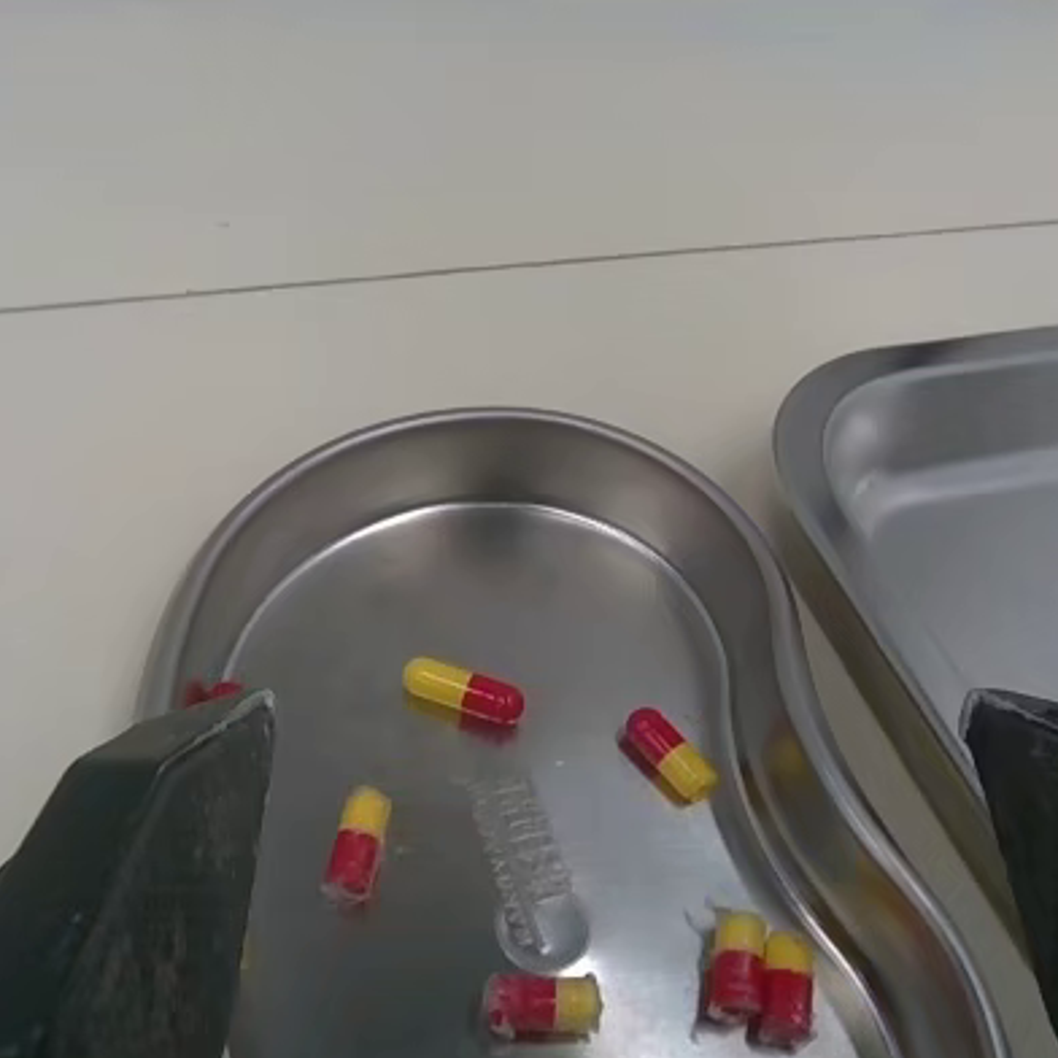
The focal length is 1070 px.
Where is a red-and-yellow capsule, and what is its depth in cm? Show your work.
Pixel: (481, 697)
Edges: (403, 672), (521, 711)
Apparent size = √((521 - 403)² + (711 - 672)²) = 124 px
Physical size ≈ 2.3 cm
Depth = focal length × physical size / apparent size = 1070 × 2.3 / 124 = 19.8 cm
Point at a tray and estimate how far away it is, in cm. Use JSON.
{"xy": [535, 549], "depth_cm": 21.9}
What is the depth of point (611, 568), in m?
0.219
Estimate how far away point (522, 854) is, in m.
0.180
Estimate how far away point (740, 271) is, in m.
0.308
